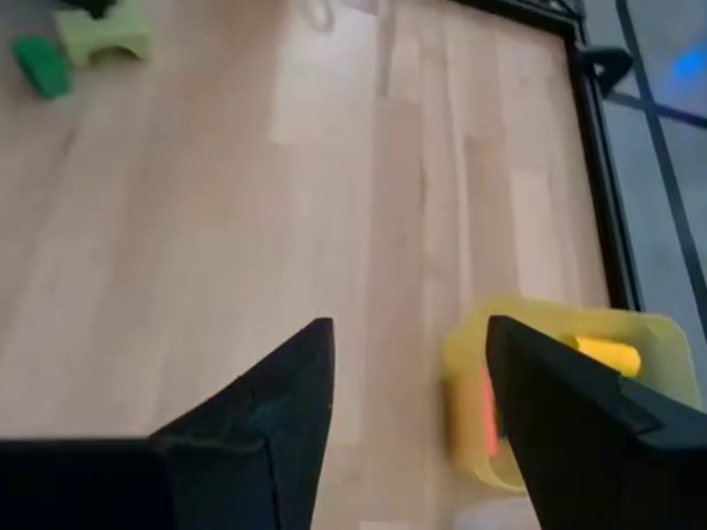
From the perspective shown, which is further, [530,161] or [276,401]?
[530,161]

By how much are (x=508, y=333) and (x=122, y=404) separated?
0.286 m

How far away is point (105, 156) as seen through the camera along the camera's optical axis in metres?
0.365

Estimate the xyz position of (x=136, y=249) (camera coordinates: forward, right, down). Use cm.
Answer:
(34.5, -15.5, -1.1)

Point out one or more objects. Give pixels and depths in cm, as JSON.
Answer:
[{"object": "yellow bin", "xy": [666, 362], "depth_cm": 37.9}]

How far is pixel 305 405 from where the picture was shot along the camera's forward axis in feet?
0.246

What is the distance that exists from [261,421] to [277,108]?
0.402 meters

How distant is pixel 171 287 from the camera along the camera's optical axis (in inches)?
13.48

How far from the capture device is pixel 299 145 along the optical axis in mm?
419

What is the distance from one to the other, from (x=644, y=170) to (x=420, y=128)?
1.868 meters

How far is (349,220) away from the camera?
404 mm

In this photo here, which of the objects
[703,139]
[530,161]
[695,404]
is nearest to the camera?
[695,404]

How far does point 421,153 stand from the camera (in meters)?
0.455

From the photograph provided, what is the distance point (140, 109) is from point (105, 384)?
0.217 metres

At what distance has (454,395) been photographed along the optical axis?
0.355 metres

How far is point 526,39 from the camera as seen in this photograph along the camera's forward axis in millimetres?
568

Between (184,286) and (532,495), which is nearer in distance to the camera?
(532,495)

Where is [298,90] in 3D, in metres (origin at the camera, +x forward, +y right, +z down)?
(0.441, -0.050, -0.159)
